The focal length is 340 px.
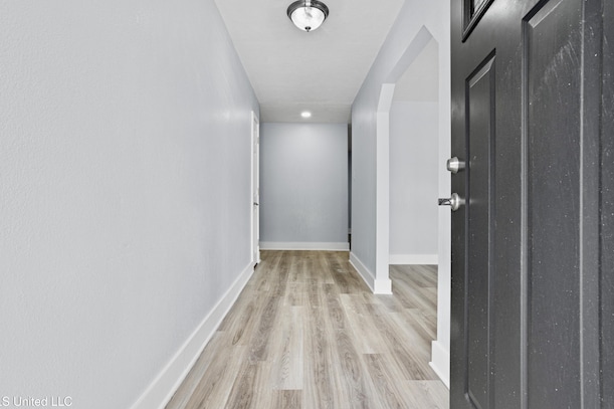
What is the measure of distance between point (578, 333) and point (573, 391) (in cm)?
9

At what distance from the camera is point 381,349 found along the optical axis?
1.93 metres

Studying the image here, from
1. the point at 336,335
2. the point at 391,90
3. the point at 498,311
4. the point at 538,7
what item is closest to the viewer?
the point at 538,7

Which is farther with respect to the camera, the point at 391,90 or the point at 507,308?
the point at 391,90

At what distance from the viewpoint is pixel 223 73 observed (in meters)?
2.51

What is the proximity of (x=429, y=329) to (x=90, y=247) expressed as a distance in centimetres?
206

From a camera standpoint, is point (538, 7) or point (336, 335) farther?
point (336, 335)

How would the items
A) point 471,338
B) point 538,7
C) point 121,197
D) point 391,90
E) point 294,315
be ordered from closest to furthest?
point 538,7, point 471,338, point 121,197, point 294,315, point 391,90

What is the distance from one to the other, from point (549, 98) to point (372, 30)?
7.95 ft

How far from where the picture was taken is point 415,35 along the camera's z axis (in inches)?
80.9

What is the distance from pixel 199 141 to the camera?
190 cm

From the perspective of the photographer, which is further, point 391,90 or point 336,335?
point 391,90

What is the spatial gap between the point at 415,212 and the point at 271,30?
319 cm

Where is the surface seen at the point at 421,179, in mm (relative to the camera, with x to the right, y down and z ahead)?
(1628, -356, 4811)

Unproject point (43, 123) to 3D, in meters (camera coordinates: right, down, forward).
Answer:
(-0.60, -0.19, 0.77)

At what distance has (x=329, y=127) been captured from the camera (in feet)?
20.0

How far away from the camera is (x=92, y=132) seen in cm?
94

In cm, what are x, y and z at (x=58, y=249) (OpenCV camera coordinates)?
(-60, 11, 81)

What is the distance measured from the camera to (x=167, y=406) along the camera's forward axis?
4.46ft

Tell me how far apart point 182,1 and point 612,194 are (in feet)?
6.11

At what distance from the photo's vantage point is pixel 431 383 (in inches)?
61.5

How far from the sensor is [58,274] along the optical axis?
2.68ft

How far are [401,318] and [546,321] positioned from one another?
206 centimetres
